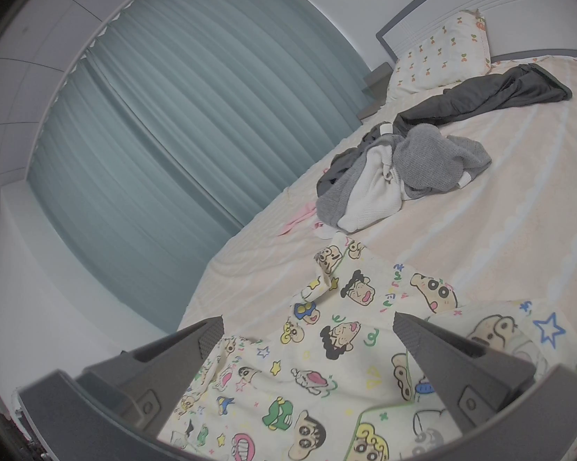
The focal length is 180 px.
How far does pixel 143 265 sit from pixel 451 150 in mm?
2076

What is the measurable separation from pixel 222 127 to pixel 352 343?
1439mm

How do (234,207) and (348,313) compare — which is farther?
(234,207)

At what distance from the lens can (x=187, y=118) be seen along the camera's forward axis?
1105mm

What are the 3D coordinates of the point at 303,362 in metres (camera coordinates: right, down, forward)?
(0.017, 0.169, 0.200)

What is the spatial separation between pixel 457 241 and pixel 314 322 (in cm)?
21.1

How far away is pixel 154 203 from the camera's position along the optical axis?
1.28 metres

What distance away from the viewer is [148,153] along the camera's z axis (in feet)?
3.73

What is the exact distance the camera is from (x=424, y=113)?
31.1 centimetres

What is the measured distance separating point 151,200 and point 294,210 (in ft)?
4.25

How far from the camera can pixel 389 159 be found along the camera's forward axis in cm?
26.3

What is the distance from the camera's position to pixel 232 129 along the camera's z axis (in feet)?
3.90

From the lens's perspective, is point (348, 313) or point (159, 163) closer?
point (348, 313)

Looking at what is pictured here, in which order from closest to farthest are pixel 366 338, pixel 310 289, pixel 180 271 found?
pixel 366 338 → pixel 310 289 → pixel 180 271

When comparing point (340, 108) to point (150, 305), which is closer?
point (340, 108)

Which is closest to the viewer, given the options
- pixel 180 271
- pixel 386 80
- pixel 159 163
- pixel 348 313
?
pixel 348 313

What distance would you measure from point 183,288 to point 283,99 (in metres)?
1.85

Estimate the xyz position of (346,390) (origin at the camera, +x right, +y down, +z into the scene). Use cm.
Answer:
(5.4, 16.2, 13.9)

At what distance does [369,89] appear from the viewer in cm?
117.7

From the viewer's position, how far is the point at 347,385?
14.2 cm

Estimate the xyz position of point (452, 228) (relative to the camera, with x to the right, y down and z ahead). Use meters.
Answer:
(0.197, -0.002, 0.167)

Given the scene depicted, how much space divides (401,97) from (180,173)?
1.54 meters

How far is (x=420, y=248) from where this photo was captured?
18.9 cm
